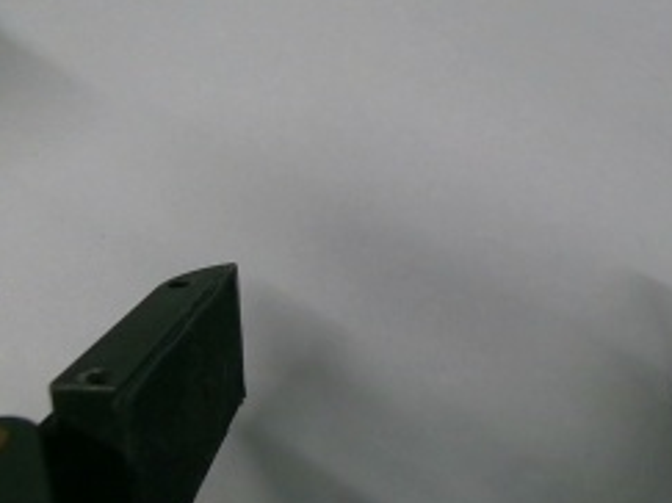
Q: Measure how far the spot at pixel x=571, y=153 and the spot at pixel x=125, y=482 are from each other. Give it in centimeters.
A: 10.5
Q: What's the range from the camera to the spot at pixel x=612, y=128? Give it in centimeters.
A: 12.8
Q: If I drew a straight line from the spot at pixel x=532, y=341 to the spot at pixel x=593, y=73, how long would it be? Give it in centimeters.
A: 6.9
